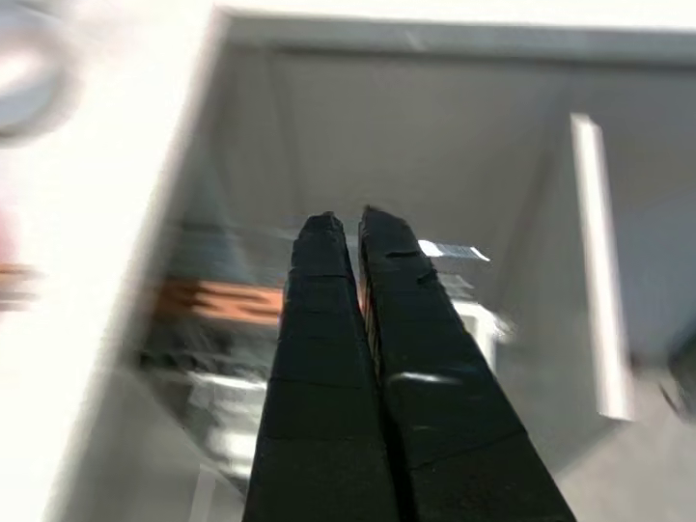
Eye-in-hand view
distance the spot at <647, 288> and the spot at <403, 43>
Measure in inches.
I get 23.3 inches.
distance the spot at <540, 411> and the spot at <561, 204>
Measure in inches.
I get 8.2 inches.
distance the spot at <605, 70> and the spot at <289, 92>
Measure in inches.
I get 13.2 inches.
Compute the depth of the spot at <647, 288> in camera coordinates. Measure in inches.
Around 38.8 inches.
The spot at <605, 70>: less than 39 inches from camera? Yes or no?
Yes.
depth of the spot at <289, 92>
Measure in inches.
Its depth is about 28.1 inches.
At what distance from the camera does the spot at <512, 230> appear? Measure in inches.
35.1 inches from the camera.
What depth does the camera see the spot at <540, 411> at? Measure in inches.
Depth: 24.9 inches.
